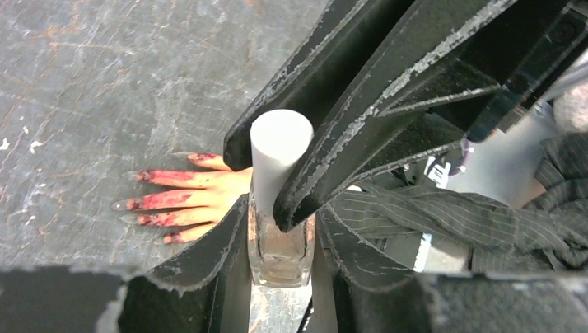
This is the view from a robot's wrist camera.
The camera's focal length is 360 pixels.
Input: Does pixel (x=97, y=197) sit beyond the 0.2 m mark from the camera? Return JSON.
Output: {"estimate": true}
